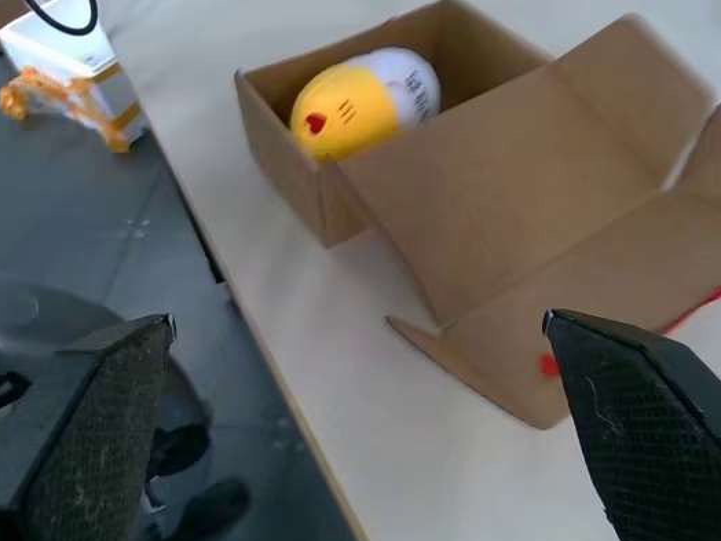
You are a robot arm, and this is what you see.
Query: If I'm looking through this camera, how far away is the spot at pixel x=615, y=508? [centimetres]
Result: 8
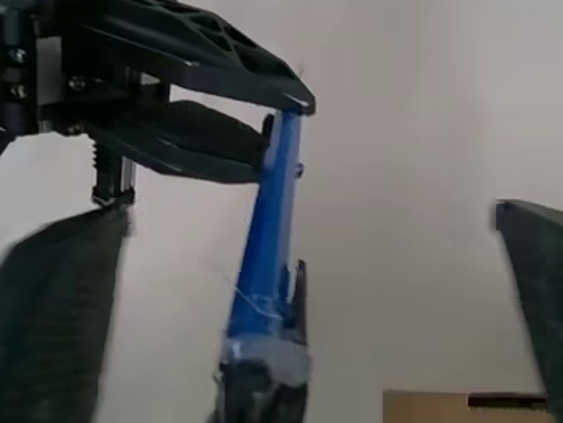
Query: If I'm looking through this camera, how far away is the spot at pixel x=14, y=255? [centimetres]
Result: 8
